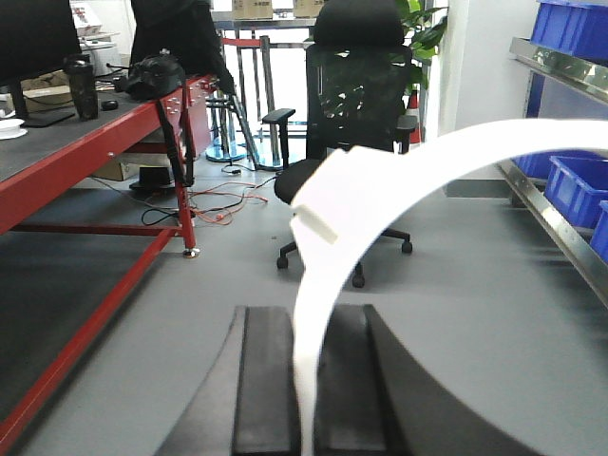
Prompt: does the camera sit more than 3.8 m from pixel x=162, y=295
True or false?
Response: false

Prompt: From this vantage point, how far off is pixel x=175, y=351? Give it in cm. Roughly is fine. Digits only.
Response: 166

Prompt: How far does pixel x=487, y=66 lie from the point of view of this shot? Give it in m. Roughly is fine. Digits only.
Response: 2.29

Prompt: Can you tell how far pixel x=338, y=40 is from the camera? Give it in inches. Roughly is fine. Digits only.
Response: 80

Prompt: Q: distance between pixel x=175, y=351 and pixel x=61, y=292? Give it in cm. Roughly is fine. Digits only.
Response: 68

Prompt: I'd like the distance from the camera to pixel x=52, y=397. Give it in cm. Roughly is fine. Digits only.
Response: 150

